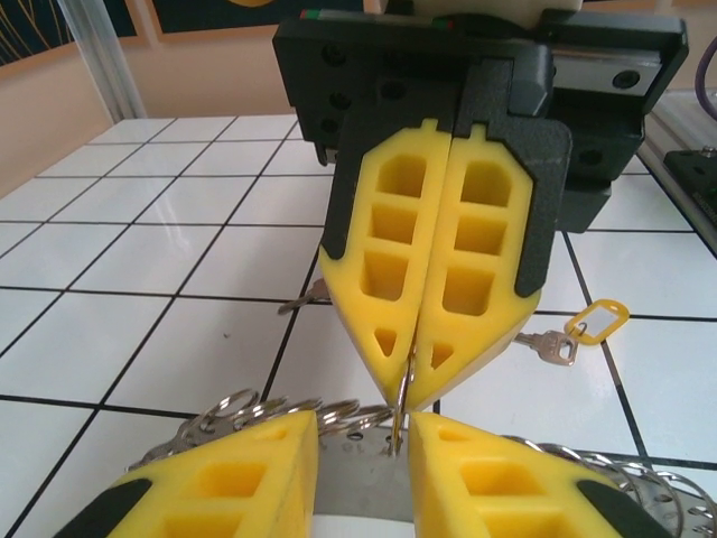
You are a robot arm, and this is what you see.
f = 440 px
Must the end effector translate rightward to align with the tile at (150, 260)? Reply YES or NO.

NO

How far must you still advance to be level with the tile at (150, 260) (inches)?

10.9 in

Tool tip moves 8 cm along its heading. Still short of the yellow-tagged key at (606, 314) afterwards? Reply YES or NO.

YES

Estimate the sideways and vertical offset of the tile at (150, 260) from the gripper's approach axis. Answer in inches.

left by 7.2 in / down by 3.5 in

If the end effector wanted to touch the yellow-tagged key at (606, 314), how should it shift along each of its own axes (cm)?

right by 16.0 cm / down by 8.0 cm / forward by 17.6 cm

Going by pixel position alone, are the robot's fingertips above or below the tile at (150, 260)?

below

